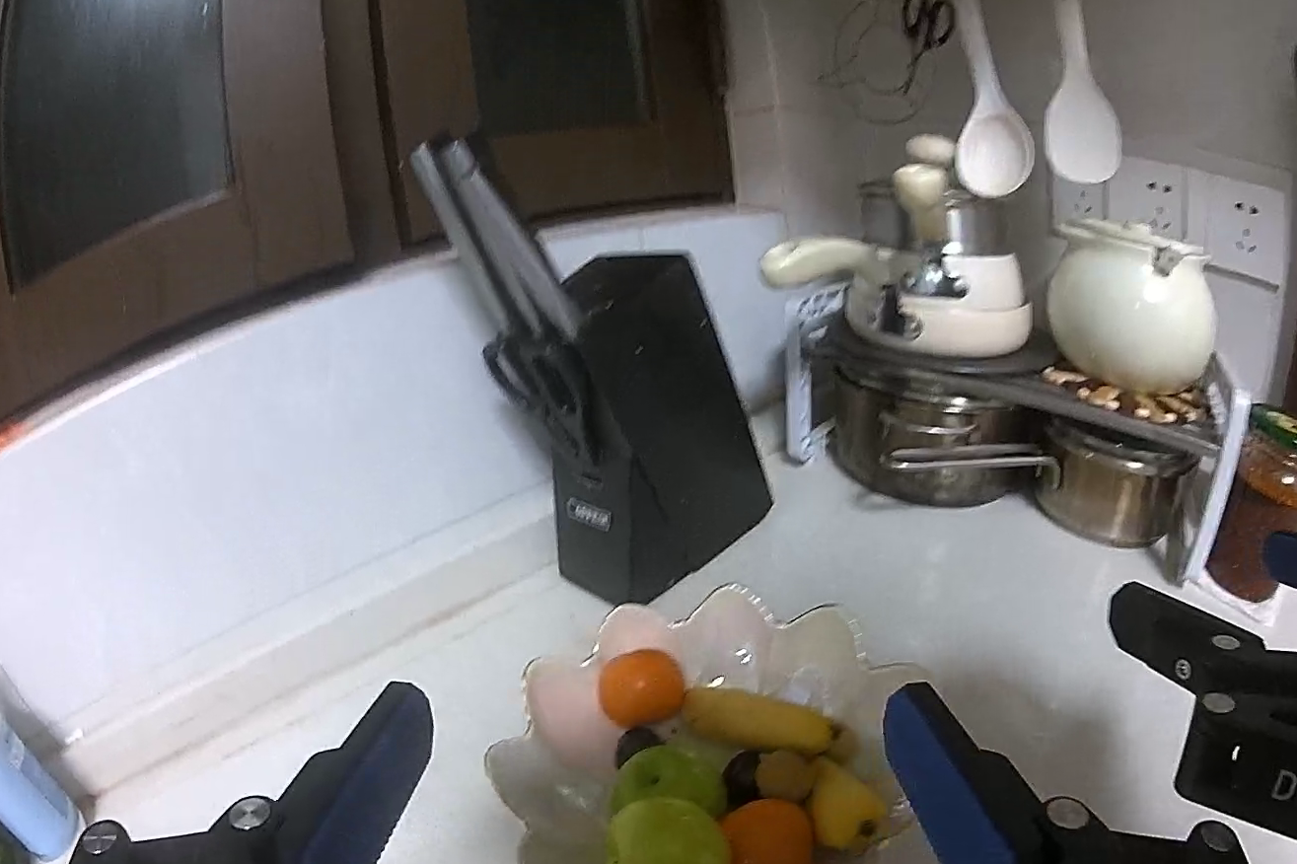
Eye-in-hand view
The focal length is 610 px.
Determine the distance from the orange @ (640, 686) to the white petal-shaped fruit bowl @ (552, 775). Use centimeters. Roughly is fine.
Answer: about 6 centimeters
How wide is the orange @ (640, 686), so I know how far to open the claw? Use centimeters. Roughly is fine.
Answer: about 4 centimeters
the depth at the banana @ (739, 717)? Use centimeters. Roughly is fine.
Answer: about 28 centimeters
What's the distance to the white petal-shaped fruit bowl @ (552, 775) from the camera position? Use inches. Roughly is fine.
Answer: about 10 inches
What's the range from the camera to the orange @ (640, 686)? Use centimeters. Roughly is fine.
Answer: about 29 centimeters
